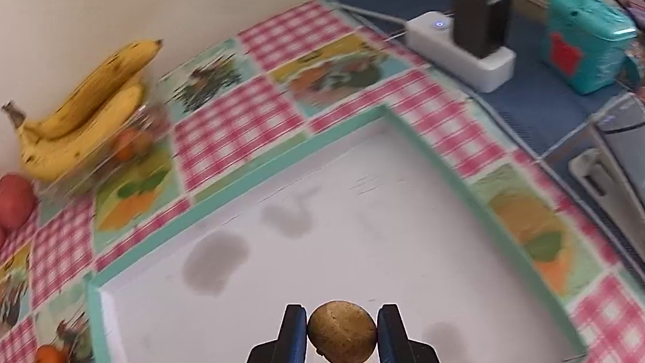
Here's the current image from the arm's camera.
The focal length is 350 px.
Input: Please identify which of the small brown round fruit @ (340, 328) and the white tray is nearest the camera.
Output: small brown round fruit
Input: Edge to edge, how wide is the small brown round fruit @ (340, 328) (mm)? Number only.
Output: 25
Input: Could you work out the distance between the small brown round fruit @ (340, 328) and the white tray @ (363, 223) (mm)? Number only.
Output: 139
